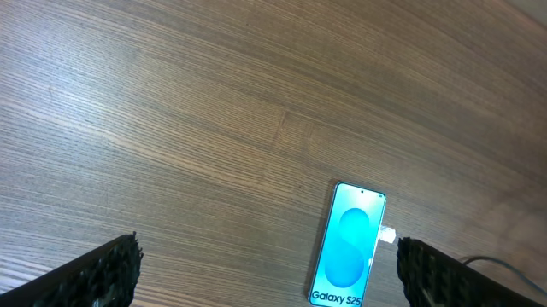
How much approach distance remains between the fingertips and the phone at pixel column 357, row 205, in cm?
20.0

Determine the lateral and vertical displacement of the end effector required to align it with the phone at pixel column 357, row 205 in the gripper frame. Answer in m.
right: 0.100; down: 0.128

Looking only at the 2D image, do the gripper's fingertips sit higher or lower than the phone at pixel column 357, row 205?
lower

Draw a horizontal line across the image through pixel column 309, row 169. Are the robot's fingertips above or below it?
below

